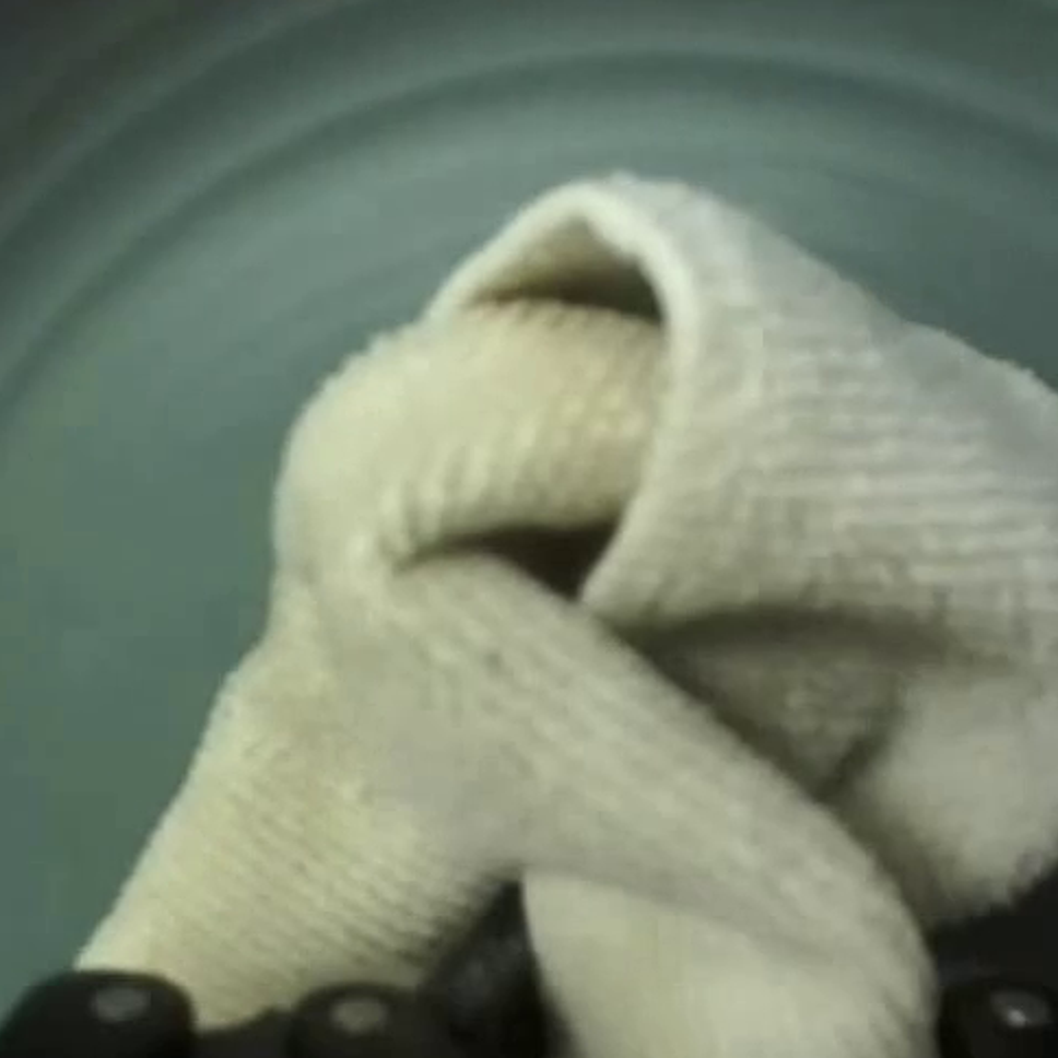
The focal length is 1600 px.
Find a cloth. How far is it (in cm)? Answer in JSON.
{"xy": [750, 610], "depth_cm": 12.8}
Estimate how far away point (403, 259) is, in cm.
17.1
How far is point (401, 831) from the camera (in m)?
0.14
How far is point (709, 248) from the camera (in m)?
0.12
